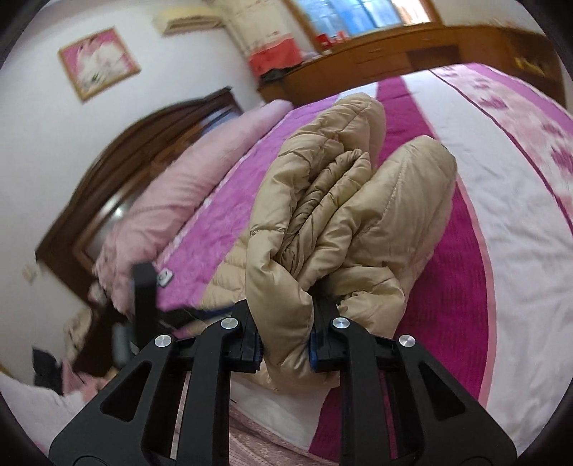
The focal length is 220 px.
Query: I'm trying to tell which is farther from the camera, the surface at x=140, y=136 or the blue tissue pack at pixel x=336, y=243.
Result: blue tissue pack not visible
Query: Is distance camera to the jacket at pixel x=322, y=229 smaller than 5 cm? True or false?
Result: false
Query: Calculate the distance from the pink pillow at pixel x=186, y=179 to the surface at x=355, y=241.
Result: 94.5 cm
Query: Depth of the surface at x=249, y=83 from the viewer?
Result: 204.5 cm
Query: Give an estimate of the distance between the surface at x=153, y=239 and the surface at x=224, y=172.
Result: 49.2 cm
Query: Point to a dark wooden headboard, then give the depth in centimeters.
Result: x=107, y=179, 97.4 cm
